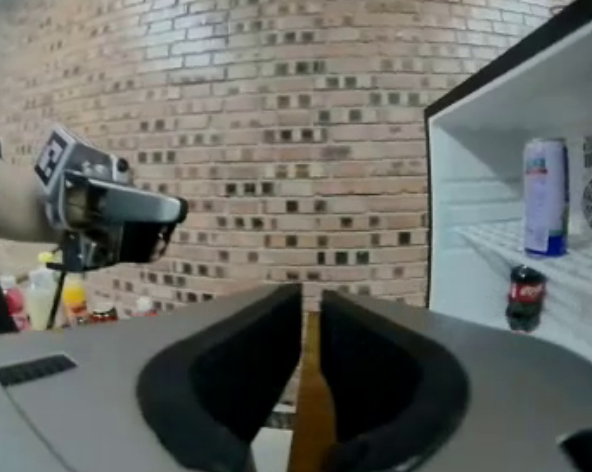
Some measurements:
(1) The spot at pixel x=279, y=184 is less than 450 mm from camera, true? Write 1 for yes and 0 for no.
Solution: 0
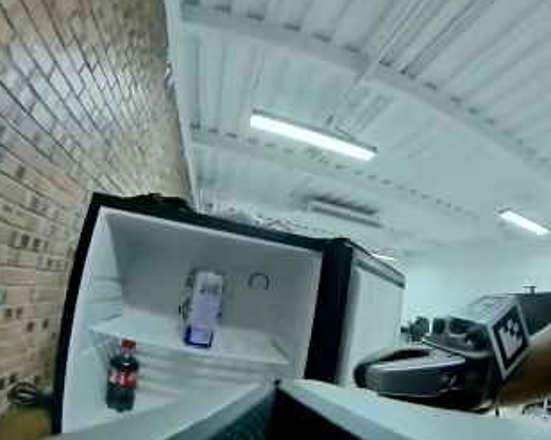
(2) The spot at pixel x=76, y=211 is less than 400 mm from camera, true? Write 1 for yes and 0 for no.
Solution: 0
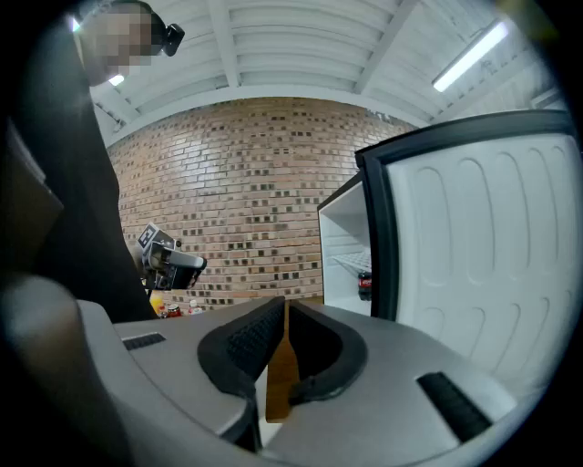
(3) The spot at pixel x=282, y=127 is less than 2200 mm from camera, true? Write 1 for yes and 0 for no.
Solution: 1
